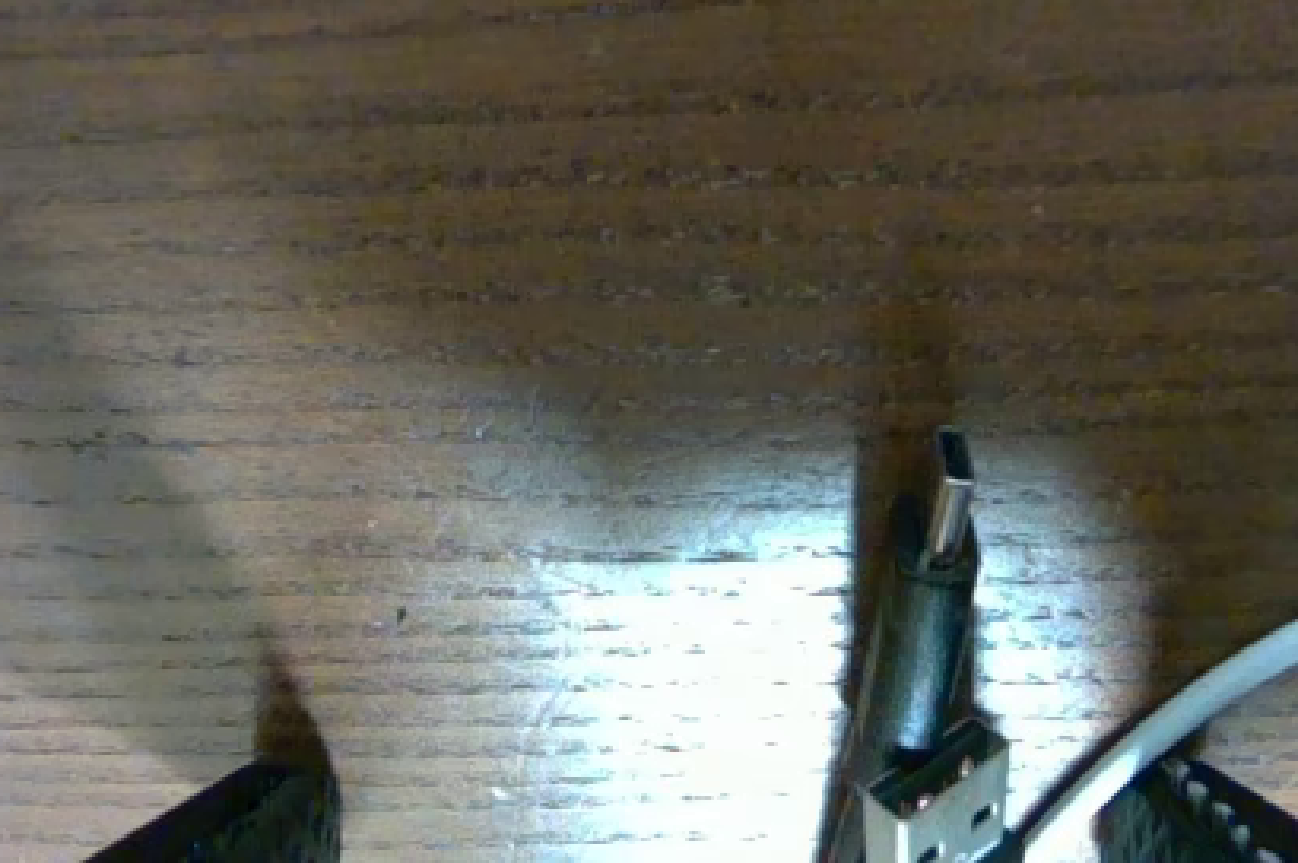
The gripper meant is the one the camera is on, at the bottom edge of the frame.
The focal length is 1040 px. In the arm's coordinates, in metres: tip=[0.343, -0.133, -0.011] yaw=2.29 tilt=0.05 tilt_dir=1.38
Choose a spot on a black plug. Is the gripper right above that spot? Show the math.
Black plug: at (931, 839)
Where the gripper would land: (717, 811)
Gap right in the picture ≈ 0.018 m
Gap up in the picture ≈ 0.007 m, ignoring height (the point only appears below the landing spot because of the viewpoint)
Picture right, in the arm's axes = (cos(yaw), sin(yaw)) = (cos(2.29), sin(2.29)) = (-0.659, 0.752)
Picture up, in the arm's axes = (-sin(yaw), cos(yaw)) = (-0.752, -0.659)
Move = gap right * picture right + gap up * picture up = 0.018 * (-0.659, 0.752) + 0.007 * (-0.752, -0.659) = (-0.017, 0.009) m
New position = tip + move = (0.343, -0.133) + (-0.017, 0.009) = (0.326, -0.124) m
Distance to move = sqrt((-0.017)^2 + 0.009^2) = 0.019 m
Lined up (within 0.02 m)? 0.019 < 0.02, so yes
